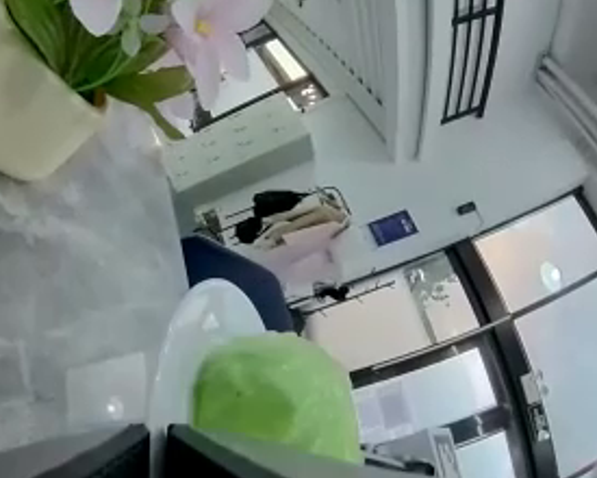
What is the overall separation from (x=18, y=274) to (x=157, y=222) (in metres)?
0.26

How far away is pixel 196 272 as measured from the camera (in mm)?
726

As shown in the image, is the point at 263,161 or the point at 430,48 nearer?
the point at 430,48

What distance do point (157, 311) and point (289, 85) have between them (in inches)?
204.90

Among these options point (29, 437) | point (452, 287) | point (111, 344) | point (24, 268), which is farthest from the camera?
point (452, 287)

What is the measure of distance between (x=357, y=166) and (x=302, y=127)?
0.78 meters

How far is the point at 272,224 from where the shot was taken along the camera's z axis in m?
3.25

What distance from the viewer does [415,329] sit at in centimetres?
339.2

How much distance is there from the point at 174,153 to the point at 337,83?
2516 millimetres

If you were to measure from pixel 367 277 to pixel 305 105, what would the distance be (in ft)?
8.60

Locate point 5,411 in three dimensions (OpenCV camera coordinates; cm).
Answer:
(-15.4, 9.8, 11.6)

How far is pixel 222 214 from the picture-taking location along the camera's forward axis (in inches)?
157.84

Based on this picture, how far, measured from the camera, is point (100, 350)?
224 millimetres

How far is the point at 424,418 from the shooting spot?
9.959 ft

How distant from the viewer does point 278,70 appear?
511.3 cm

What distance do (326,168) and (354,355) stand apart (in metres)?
2.15

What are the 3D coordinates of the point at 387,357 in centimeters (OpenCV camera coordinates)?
(92.2, 113.1, 330.9)

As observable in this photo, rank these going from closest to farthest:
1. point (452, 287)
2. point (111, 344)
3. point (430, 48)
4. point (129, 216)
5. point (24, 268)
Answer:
1. point (24, 268)
2. point (111, 344)
3. point (129, 216)
4. point (430, 48)
5. point (452, 287)

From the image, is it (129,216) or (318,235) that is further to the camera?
(318,235)

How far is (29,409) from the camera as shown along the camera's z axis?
0.13 meters

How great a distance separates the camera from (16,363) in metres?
0.14

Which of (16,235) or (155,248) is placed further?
(155,248)

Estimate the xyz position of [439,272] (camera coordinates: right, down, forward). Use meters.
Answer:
(1.474, 0.323, 3.588)
